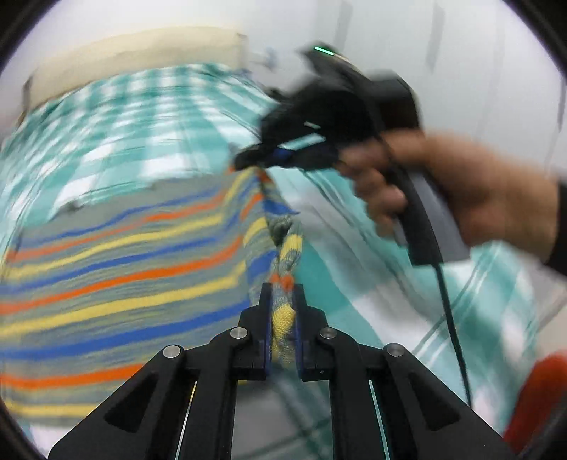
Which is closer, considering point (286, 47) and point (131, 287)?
point (131, 287)

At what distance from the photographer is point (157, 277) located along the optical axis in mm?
161

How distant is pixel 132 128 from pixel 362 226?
667 mm

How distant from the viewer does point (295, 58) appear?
4.706ft

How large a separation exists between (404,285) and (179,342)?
216 mm

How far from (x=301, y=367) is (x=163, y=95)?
127.0cm

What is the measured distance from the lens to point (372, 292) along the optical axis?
0.188 m

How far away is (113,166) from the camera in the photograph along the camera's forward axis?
0.287m

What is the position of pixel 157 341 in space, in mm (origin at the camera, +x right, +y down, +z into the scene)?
(-88, 76, 123)

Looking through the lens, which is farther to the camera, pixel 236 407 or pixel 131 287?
pixel 131 287

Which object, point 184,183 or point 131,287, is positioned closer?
point 131,287

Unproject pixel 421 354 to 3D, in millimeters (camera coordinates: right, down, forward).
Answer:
(124, 106, 141)

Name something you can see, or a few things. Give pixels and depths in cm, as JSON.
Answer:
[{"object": "grey knit sweater", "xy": [117, 262], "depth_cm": 16.1}]

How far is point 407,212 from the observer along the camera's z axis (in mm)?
133

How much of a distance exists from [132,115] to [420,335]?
101.6 centimetres

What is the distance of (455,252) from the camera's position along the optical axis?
0.113m

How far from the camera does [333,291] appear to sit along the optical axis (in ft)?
0.600

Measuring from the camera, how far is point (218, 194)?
25.0 centimetres
